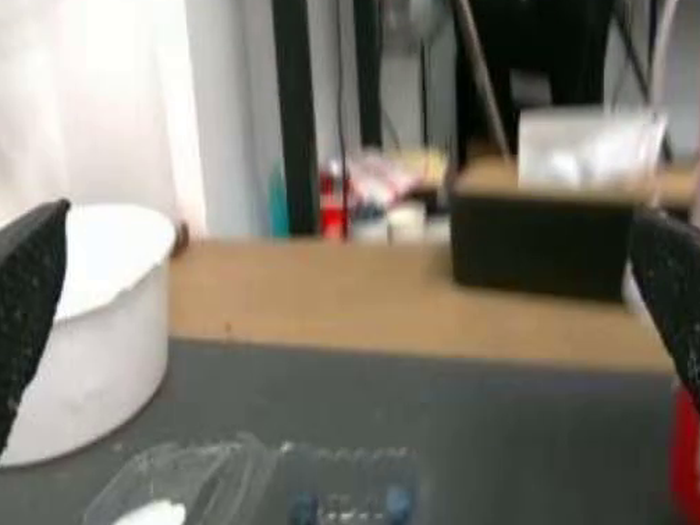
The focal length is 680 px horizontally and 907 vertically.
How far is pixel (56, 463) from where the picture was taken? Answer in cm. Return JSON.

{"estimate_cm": 48.5}

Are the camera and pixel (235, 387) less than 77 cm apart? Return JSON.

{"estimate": true}

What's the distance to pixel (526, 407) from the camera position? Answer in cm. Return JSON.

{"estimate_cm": 50.7}

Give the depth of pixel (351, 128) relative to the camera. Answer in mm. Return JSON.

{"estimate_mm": 1342}

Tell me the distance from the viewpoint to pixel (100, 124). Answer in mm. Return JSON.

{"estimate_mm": 807}

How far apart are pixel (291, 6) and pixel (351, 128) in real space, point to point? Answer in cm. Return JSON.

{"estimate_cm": 46.6}

